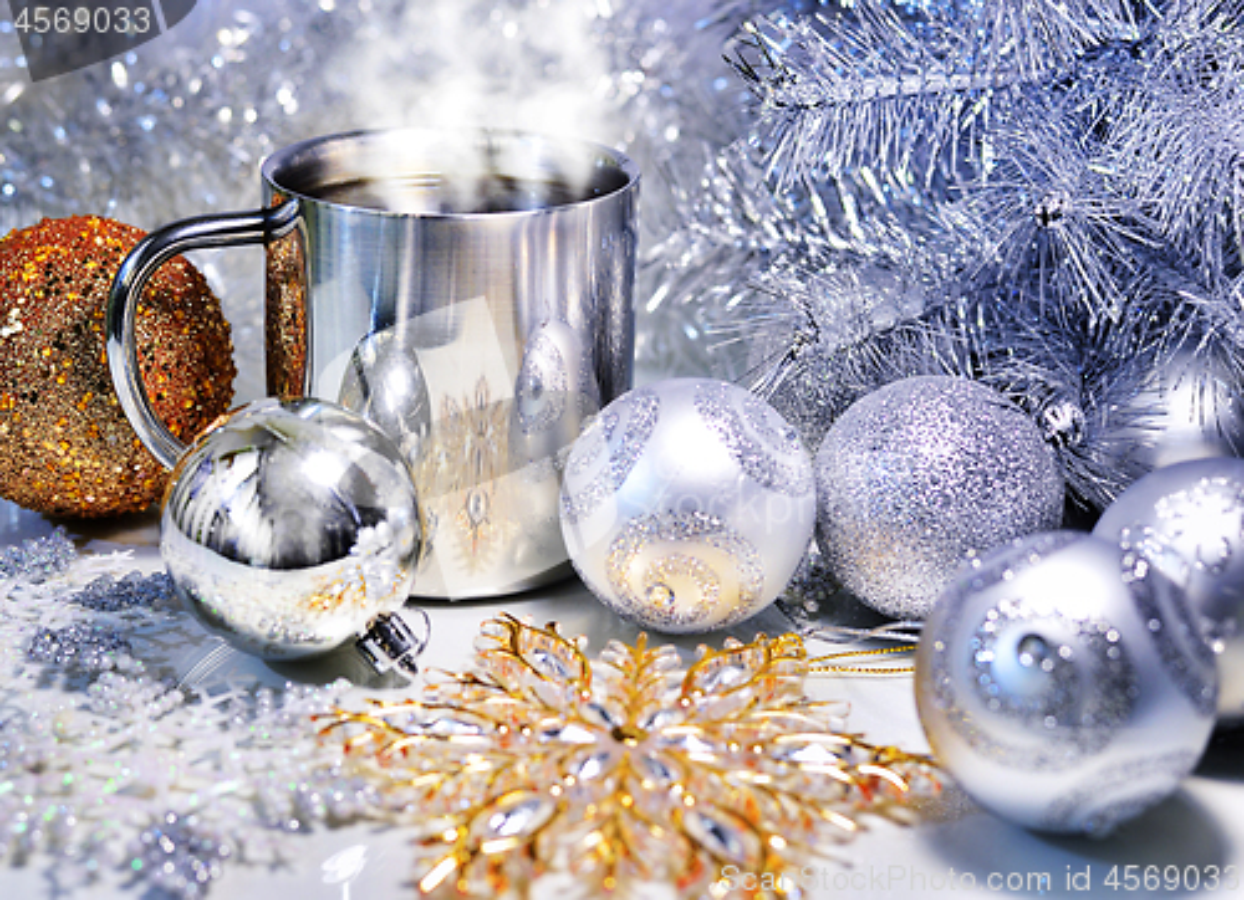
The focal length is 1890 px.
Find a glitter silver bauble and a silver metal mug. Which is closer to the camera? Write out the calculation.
Glitter silver bauble: pixel (1066, 682), depth ≈ 34.4 cm
Silver metal mug: pixel (436, 319), depth ≈ 41.6 cm
Comparison: 34.4 < 41.6
Closer to the camera: glitter silver bauble
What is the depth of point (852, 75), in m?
0.465
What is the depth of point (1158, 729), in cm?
34.4
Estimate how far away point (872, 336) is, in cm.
47.1
